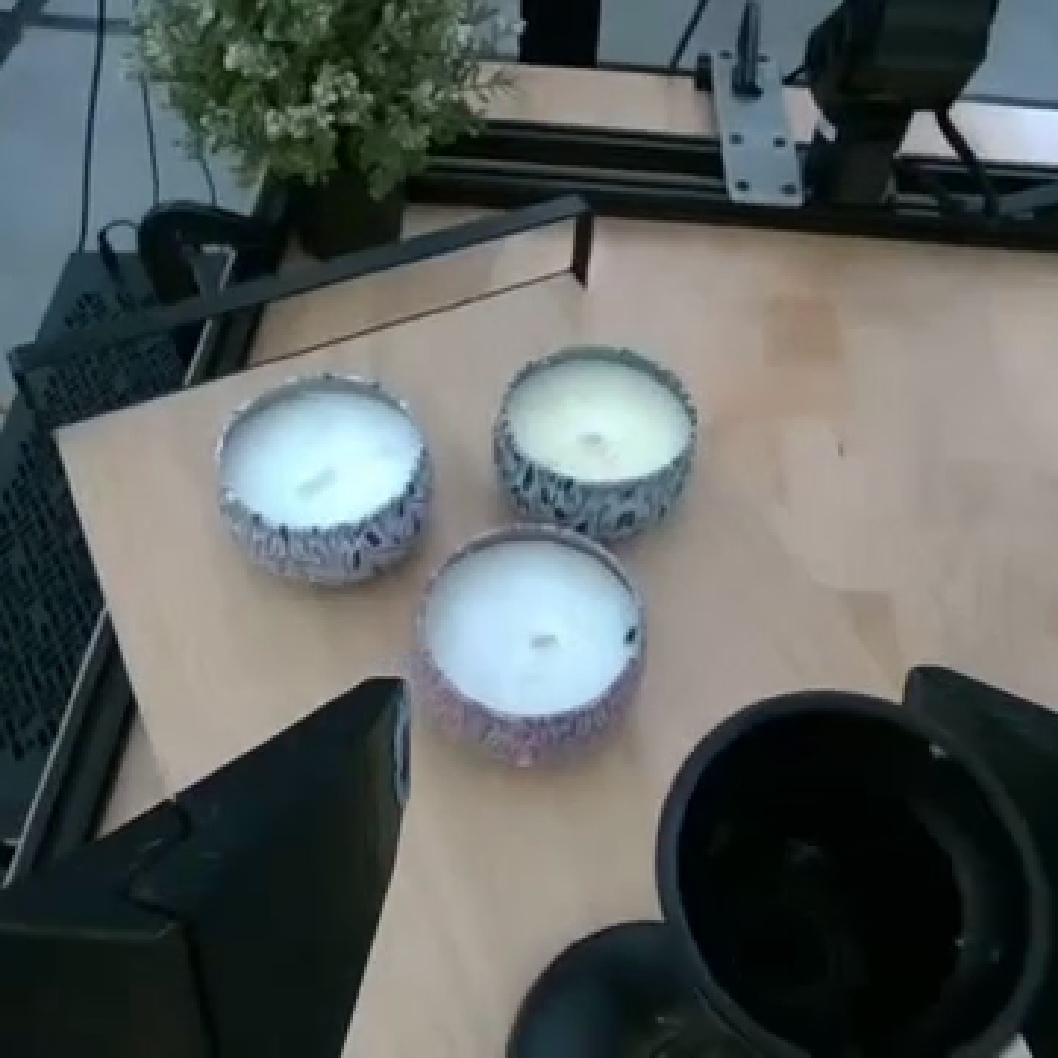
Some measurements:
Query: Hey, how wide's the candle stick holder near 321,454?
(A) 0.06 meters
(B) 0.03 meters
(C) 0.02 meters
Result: A
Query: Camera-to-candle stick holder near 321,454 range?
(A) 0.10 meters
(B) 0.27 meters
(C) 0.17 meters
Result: B
